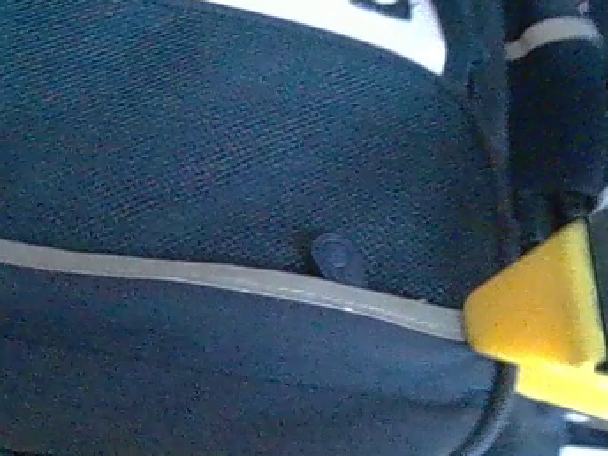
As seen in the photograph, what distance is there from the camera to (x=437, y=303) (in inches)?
7.82

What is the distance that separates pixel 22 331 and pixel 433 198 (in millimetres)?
128

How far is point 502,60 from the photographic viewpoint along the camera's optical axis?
29.6 centimetres

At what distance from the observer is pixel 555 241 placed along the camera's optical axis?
0.17 m

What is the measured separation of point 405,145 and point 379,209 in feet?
0.09

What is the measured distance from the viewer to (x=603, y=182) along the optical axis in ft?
1.02

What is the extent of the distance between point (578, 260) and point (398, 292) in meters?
0.05

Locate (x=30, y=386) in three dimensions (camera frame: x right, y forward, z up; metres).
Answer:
(-0.062, 0.153, -0.036)

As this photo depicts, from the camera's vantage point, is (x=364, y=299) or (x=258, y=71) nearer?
(x=364, y=299)

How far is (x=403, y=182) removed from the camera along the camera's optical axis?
0.22m

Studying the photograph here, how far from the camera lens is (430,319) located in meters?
0.19

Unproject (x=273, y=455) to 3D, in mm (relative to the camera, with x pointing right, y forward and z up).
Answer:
(-7, 160, -53)

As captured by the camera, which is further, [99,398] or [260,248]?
[260,248]

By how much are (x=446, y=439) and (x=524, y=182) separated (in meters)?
0.15

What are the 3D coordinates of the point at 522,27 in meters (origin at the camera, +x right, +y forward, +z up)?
(0.095, 0.323, 0.087)

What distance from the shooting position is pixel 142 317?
169 mm

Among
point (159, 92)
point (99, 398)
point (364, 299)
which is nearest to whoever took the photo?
point (99, 398)

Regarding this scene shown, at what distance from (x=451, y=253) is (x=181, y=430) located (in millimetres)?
99

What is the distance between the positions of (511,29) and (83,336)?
0.25m

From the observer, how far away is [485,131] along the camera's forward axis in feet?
0.83

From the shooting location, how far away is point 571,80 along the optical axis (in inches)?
12.09

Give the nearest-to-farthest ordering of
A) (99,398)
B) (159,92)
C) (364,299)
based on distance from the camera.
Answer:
(99,398) → (364,299) → (159,92)
